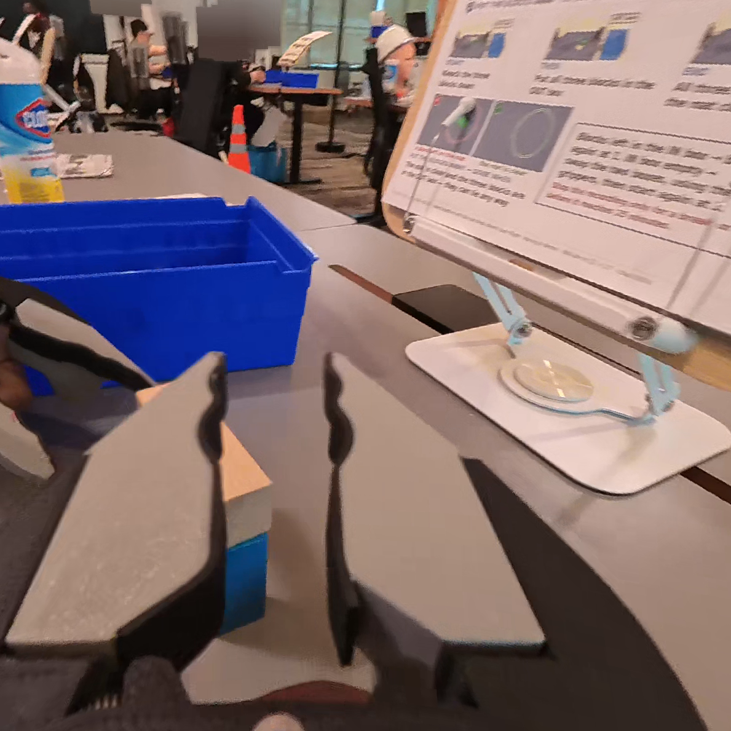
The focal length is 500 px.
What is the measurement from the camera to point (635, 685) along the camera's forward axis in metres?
0.063

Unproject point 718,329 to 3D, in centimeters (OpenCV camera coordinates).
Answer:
(16.3, -1.5, 27.4)

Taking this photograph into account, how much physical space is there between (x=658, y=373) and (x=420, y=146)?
0.807 ft

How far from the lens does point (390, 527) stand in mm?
79

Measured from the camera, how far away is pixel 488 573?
0.243 feet

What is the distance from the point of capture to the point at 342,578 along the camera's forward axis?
0.072 metres

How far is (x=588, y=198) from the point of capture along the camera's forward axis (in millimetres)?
328

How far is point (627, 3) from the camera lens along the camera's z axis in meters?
0.323

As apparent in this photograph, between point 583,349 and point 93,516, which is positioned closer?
point 93,516

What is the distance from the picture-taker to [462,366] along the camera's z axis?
18.97 inches

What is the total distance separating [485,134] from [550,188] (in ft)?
0.241

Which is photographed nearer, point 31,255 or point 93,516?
point 93,516

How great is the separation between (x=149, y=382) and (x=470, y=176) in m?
0.272

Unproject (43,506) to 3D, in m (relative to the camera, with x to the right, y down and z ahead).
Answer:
(-0.053, 0.023, 0.072)

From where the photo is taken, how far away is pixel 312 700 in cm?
20.7

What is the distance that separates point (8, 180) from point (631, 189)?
32.24 inches
